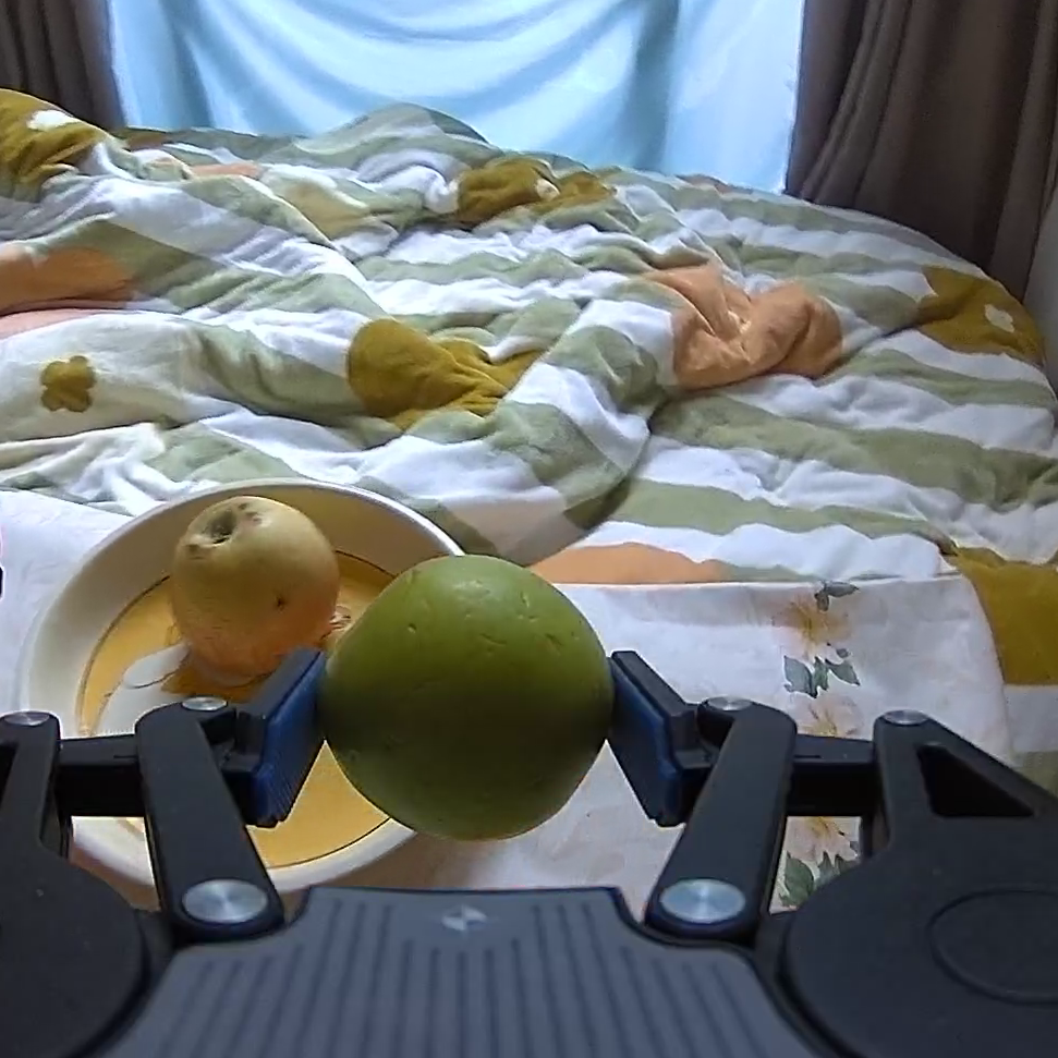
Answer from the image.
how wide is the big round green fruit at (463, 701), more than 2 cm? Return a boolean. true
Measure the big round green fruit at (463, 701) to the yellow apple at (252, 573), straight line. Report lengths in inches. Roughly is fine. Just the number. 8
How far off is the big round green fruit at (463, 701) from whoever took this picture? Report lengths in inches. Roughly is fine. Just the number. 4
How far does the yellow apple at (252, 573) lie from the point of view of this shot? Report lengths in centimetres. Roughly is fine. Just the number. 30
